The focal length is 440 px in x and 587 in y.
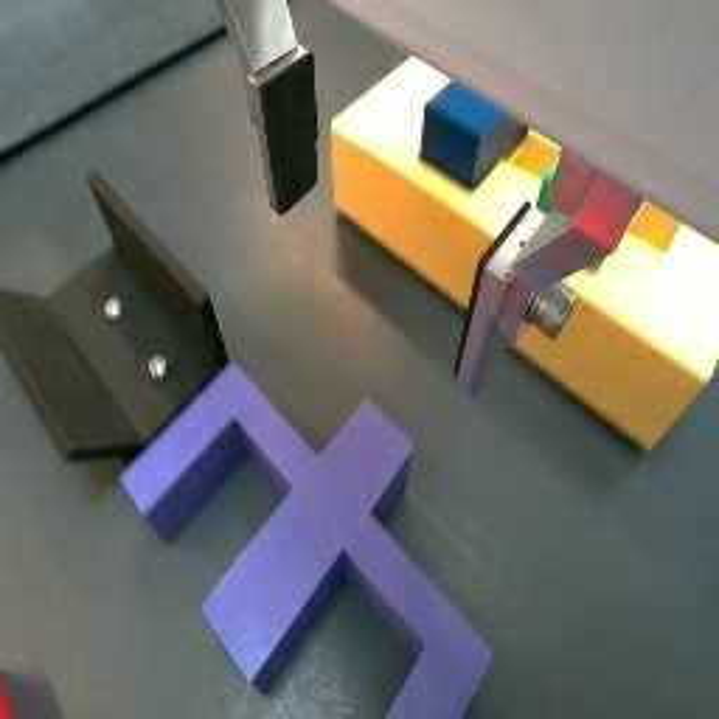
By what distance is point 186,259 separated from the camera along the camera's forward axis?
30.6cm

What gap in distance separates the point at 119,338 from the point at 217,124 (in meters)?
0.186

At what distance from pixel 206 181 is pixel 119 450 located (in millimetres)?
188

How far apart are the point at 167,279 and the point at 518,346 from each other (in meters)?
0.204

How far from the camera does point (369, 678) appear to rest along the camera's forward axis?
0.188m

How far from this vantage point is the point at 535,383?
0.837 feet

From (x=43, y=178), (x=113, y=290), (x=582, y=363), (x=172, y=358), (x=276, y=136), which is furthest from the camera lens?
(x=43, y=178)

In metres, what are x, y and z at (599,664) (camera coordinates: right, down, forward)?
(0.108, 0.100, 0.189)

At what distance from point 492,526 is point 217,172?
0.283 meters

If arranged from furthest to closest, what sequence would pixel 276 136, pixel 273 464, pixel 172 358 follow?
pixel 172 358, pixel 273 464, pixel 276 136

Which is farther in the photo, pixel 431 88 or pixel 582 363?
pixel 431 88

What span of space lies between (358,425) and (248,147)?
0.779ft

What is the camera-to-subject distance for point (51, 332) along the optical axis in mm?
256

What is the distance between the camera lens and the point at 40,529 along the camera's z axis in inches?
8.66

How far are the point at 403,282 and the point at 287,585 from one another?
0.554ft

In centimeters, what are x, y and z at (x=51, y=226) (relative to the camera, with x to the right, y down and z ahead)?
(-22.4, -7.4, 32.4)

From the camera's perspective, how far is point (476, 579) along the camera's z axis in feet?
0.674

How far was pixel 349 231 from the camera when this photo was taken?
316 millimetres

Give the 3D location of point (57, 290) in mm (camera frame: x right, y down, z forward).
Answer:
(-193, -34, 286)

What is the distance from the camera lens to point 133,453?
0.232 meters

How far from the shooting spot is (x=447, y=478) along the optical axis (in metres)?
0.229

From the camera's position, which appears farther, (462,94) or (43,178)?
(43,178)

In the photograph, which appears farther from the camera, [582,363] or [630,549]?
[582,363]
